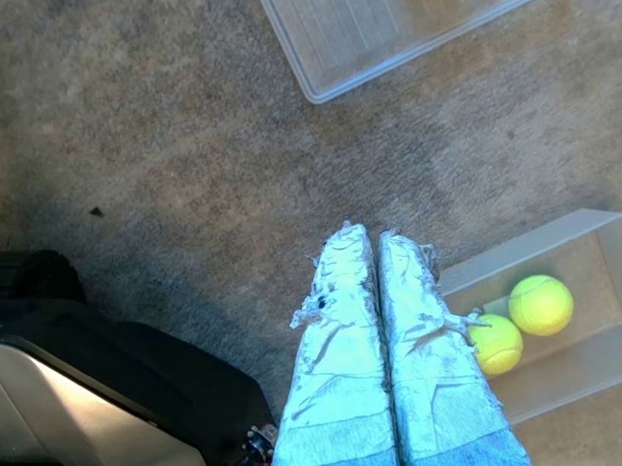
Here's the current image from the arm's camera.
Prompt: What is the depth value of the box @ (613,359)? Measure in inches. Roughly is fine. Just the number.
Response: 21

Prompt: Exceeds 6 inches in width: the tennis ball @ (539,304)? True or false?
Response: false

